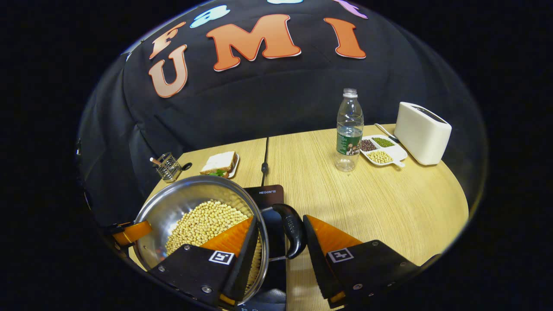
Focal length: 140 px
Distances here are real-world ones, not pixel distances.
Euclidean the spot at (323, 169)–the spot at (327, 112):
13.3 inches
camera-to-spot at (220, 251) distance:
2.9 inches
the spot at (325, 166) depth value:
14.0 inches
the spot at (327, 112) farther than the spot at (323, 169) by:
7.5 inches
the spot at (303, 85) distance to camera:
18.4 inches
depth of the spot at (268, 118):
22.0 inches
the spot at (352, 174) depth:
12.2 inches
